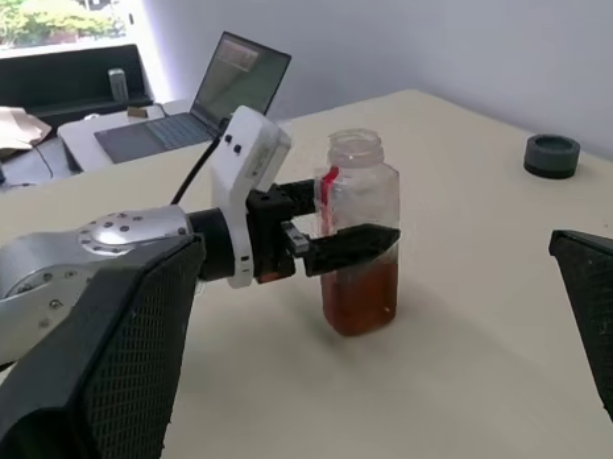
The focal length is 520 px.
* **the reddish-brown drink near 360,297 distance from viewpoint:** 389mm
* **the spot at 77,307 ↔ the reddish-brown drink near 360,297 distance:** 328mm
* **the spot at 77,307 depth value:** 71mm
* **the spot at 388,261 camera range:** 382mm
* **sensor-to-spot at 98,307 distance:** 70mm
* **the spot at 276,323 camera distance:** 444mm
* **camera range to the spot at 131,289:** 73mm
